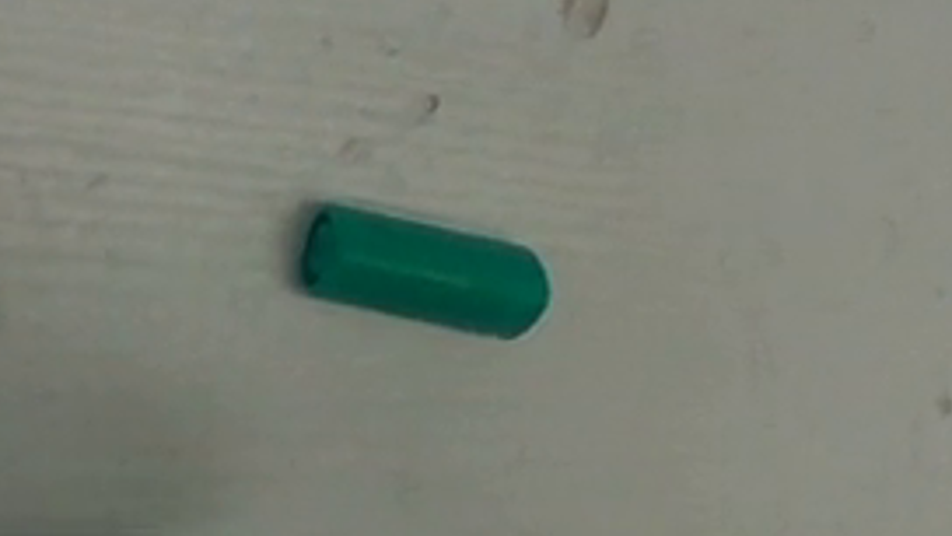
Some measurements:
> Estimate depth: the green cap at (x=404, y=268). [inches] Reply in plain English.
The distance from the camera to the green cap at (x=404, y=268) is 6.8 inches.
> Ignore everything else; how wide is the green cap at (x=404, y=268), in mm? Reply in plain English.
To fit around the green cap at (x=404, y=268), the fingers should spread 12 millimeters.
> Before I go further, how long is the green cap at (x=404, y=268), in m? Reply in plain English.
Judging from the image, the green cap at (x=404, y=268) is about 0.032 meters long.
